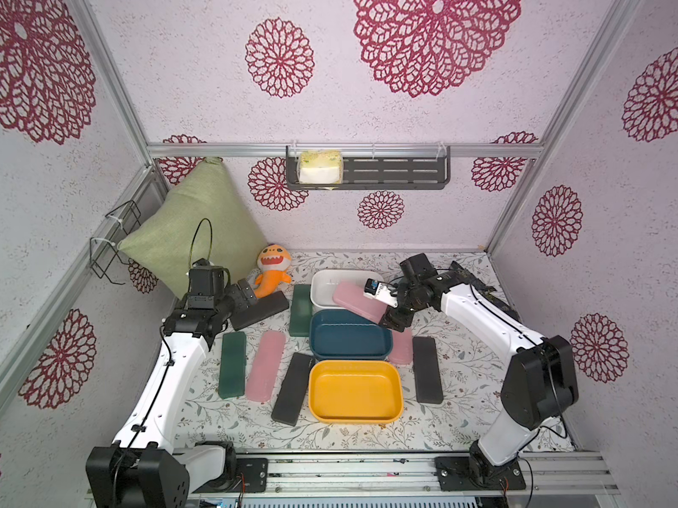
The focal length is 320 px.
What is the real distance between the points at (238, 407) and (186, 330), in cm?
42.7
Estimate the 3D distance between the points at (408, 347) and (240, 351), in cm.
50.9
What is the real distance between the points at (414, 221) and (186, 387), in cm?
97.8
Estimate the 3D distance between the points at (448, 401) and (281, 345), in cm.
50.5
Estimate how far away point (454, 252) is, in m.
1.25
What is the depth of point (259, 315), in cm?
104.1
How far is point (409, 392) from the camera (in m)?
0.89
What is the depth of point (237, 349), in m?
0.95
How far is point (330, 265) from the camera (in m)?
1.20
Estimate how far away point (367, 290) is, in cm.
78.9
